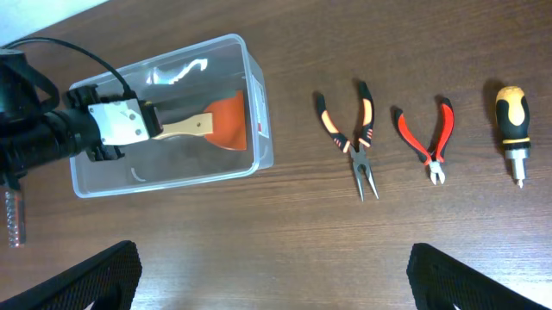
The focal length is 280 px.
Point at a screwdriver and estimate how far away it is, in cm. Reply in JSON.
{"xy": [512, 108], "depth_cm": 32.2}
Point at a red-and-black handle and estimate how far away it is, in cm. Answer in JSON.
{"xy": [341, 141], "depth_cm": 39.4}
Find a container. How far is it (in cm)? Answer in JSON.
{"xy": [188, 77], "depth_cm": 46.3}
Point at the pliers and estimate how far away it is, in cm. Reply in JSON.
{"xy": [360, 163], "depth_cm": 38.9}
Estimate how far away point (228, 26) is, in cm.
47.8
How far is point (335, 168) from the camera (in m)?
0.41
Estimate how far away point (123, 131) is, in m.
0.35
